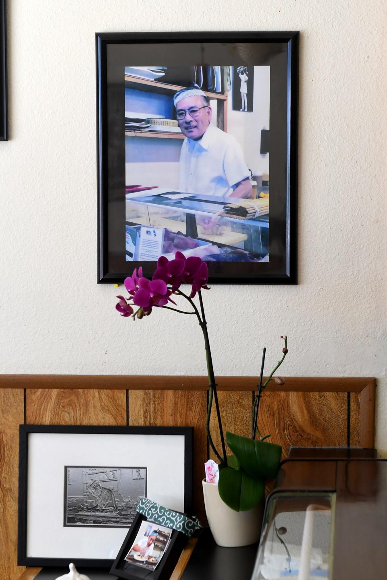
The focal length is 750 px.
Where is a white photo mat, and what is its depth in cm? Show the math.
Pixel: (88, 456)
Opposite edges: (26, 519), (183, 441)
Size in the image = √((183 − 26)² + (519 − 441)²) = 175 px
Physical size ≈ 39.2 cm
Distance = focal length × physical size ÷ size in the image = 750 × 39.2 ÷ 175 = 168.0 cm
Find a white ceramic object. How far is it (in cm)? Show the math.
Pixel: (231, 520)
Opposite edges: (203, 495), (257, 541)
Size in the image = √((257 − 203)² + (541 − 495)²) = 71 px
Physical size ≈ 14.4 cm
Distance = focal length × physical size ÷ size in the image = 750 × 14.4 ÷ 71 = 152.1 cm
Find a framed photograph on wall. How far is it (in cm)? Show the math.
Pixel: (198, 154)
Opposite edges: (190, 34), (211, 282)
Size in the image = √((211 − 190)² + (282 − 34)²) = 249 px
Physical size ≈ 56.0 cm
Distance = focal length × physical size ÷ size in the image = 750 × 56.0 ÷ 249 = 168.7 cm
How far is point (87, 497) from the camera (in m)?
1.679
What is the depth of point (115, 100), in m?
1.684
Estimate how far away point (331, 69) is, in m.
1.664
